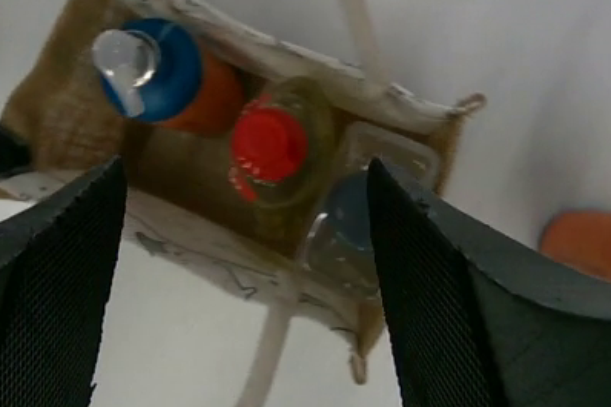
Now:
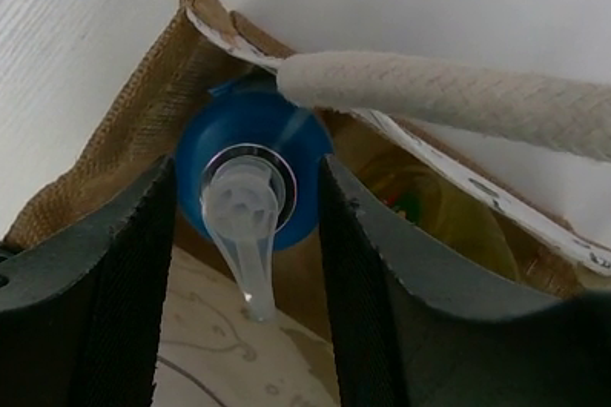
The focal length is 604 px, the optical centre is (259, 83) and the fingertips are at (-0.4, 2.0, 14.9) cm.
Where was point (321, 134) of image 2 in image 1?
[188, 40]
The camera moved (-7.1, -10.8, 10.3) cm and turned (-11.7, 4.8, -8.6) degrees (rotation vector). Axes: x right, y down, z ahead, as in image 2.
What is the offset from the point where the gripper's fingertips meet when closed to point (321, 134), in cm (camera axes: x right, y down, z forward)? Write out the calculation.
Same point in image 1: (188, 40)
Lens distortion: small
Corrected for the turn = (188, 40) rotated by (11.7, -4.8, 8.6) degrees = (150, -103)
Parallax in y = -103 - 134 = -237 px
Pixels from centre = -103 - 83 = -186 px
Depth = (focal length * move down - pixels from centre * move ahead) / parallax = (604 * (-10.8) - (-186) * 10.3) / (-237) = (-6523.2 - (-1915.8)) / (-237) = -4607.4 / (-237) = 19.4 cm
Right of the camera = (x - centre x) * depth / focal length = (321 - 259) * 19.4 / 604 = 2.0 cm
Down from the camera = (y - centre y) * depth / focal length = (134 - 83) * 19.4 / 604 = 1.6 cm
Offset = (right, down, depth) - fingertips = (2.0, 1.6, 19.4) - (-0.4, 2.0, 14.9) = (2.4, -0.4, 4.5) cm
Between the fingers? no
